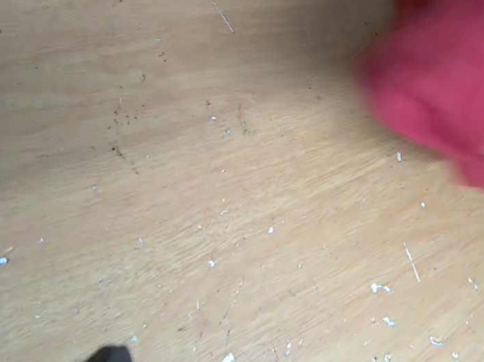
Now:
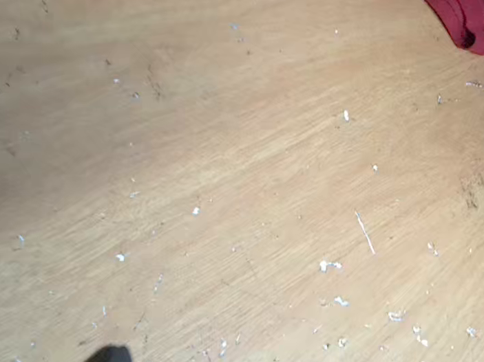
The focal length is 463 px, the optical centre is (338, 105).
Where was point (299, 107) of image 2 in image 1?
[358, 147]
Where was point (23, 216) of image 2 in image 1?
[142, 223]
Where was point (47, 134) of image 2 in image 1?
[161, 159]
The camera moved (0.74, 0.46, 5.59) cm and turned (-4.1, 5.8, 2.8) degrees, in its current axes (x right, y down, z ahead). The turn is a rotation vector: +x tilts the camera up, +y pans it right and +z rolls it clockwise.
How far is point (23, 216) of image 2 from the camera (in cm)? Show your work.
Match in image 1: (142, 223)
Lens distortion: small, but non-square pixels can throw off triangulation
Estimated depth ~ 24.1 cm
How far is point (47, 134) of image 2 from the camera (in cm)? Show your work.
Match in image 1: (161, 159)
Lens distortion: small
With the camera's turn undone = (161, 159) rotated by (4.1, -5.8, -2.8) degrees = (109, 137)
Parallax in x = 109 - 47 = 62 px
Pixels from centre = 109 - 338 = -229 px
Depth = (focal length * move right - pixels from centre * move ahead) / parallax = (463 * 0.74 - (-229) * 5.59) / 62 = (342.62 - (-1280.11)) / 62 = 1622.73 / 62 = 26.2 cm
